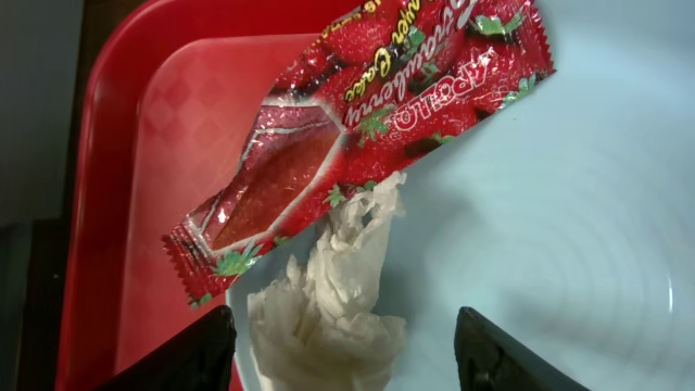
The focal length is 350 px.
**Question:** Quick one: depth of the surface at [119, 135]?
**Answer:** 6.3 inches

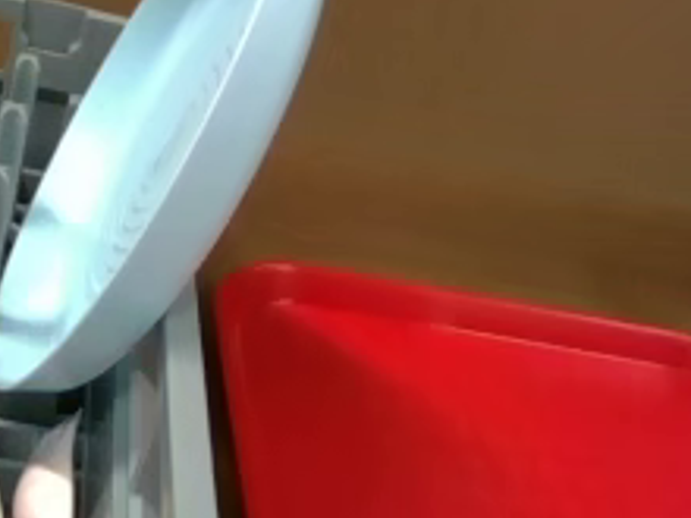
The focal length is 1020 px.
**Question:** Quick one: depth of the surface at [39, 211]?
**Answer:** 15.0 inches

